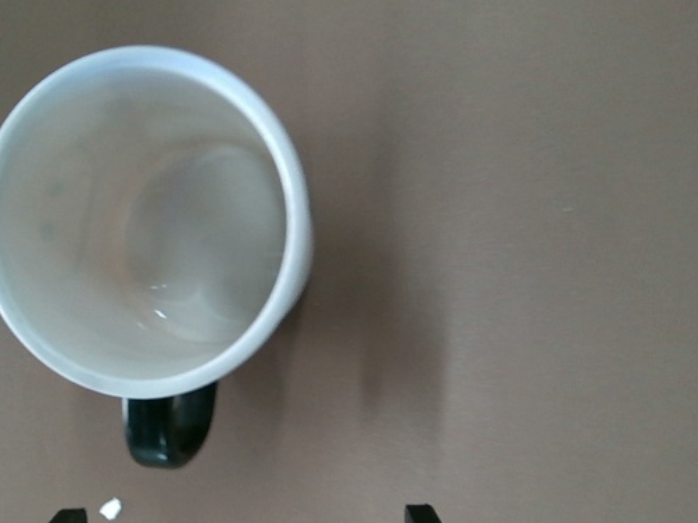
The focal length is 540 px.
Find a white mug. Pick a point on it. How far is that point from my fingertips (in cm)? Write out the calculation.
Where the fingertips would meet: pixel (248, 513), depth ≈ 16.4 cm
White mug: pixel (143, 218), depth ≈ 23.3 cm
Ahead = object depth - fingertip depth = 23.3 - 16.4 = 6.9 cm
Right of the fingertips ≈ -5.0 cm
Down from the fingertips ≈ -10.3 cm
Straight-line distance = √(ahead² + right² + down²) = √(6.9² + (-5.0)² + (-10.3)²) = 13.4 cm
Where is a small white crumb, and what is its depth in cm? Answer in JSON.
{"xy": [111, 509], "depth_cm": 24.3}
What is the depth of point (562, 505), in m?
0.218
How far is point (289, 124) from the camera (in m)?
0.222
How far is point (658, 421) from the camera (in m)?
0.212
